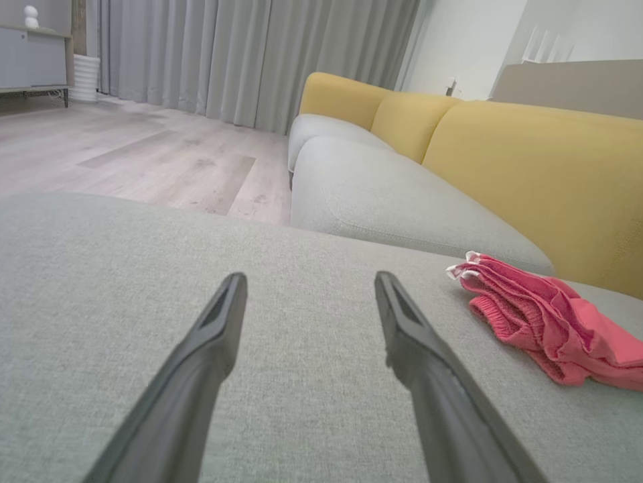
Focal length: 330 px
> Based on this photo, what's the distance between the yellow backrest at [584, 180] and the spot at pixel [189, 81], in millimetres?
3332 mm.
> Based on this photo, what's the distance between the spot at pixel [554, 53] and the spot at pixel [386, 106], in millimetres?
1018 mm.
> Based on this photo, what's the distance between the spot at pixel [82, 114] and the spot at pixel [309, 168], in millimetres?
2066 mm.
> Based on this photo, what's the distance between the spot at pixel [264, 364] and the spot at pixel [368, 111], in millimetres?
2647 mm.
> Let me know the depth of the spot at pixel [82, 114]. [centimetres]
221.7 cm.
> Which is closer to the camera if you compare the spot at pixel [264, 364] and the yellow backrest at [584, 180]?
The spot at pixel [264, 364].
